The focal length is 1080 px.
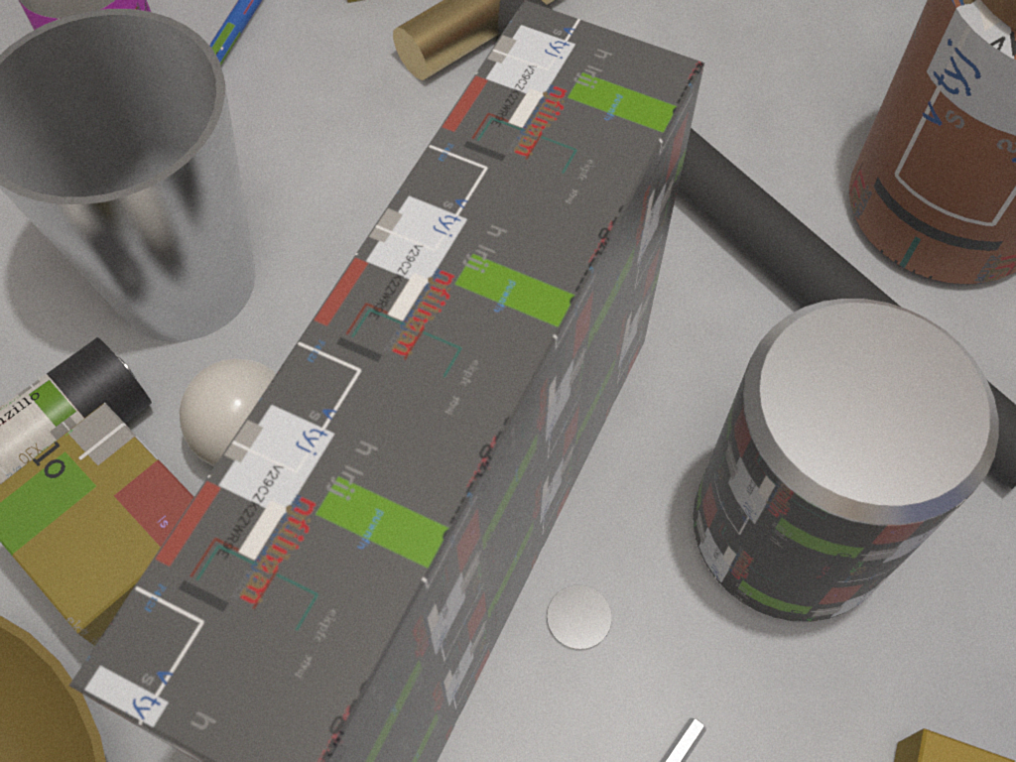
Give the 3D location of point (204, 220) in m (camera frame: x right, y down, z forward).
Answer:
(-0.108, -0.057, 0.387)

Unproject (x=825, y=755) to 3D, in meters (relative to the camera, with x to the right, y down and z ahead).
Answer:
(0.110, 0.129, 0.374)

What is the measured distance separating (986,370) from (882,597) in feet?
0.365

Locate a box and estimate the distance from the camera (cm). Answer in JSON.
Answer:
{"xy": [90, 518], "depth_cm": 36.2}

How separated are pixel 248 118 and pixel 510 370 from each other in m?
0.300

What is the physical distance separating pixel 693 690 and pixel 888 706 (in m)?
0.069

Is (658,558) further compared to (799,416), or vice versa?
(658,558)

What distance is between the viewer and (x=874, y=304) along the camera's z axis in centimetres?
32.9

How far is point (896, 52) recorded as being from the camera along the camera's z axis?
0.525 metres

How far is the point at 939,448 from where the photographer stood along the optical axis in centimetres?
30.7

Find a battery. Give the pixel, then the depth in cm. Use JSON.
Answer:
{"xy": [65, 403], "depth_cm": 40.3}

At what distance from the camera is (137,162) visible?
44.1cm

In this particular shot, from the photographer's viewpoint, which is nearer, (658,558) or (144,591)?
(144,591)

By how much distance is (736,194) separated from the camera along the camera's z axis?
454 mm

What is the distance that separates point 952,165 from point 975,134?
0.018 metres

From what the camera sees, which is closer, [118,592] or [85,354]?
[118,592]

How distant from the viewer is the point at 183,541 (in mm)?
241

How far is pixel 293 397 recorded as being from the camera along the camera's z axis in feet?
0.846

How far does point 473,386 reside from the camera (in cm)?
25.9
